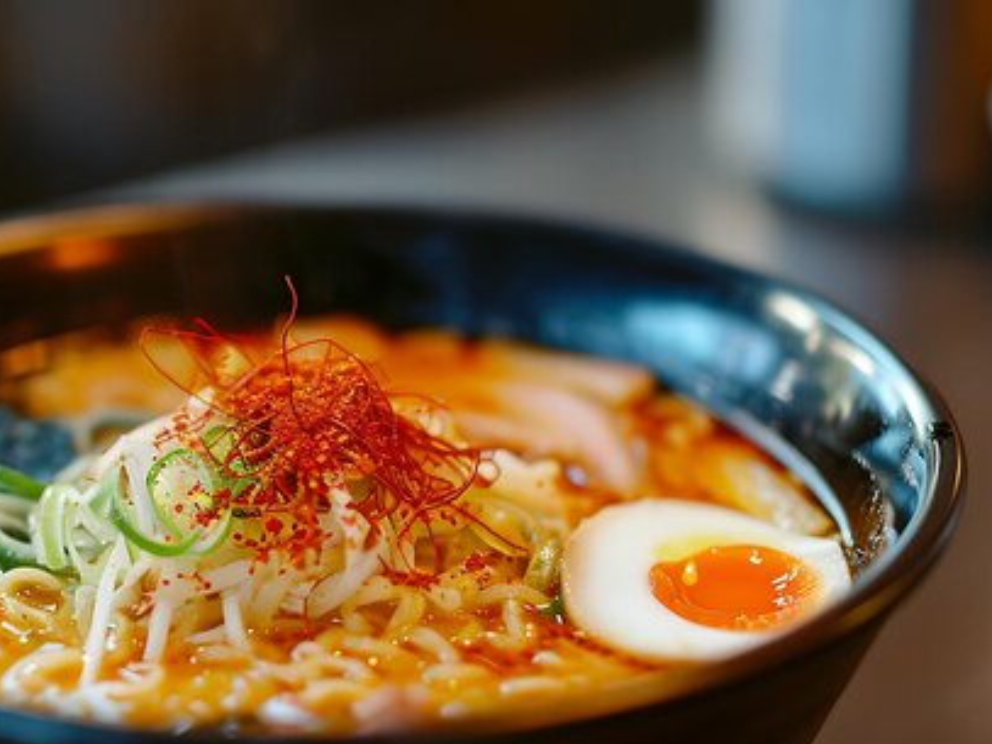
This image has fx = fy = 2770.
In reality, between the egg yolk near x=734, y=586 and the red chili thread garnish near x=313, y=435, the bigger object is the red chili thread garnish.
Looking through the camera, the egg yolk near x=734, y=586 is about 0.442 m away.
